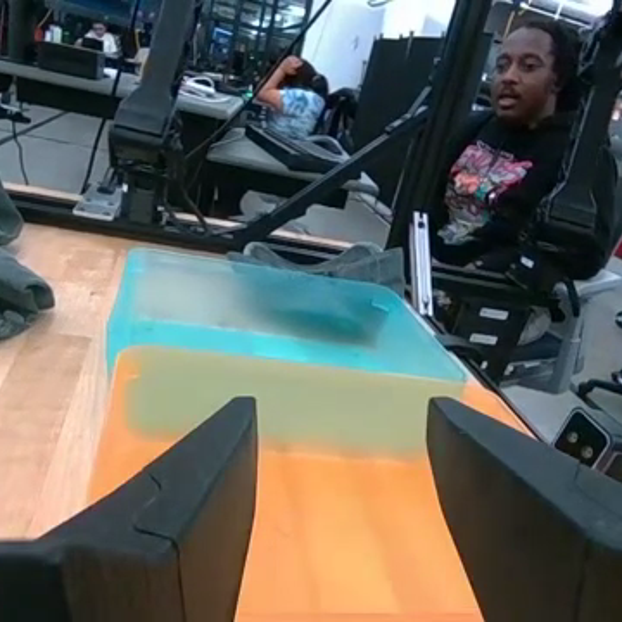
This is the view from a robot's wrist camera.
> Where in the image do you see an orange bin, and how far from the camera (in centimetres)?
(298, 520), 33.5 cm
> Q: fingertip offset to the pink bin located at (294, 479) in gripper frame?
can't see any pink bin
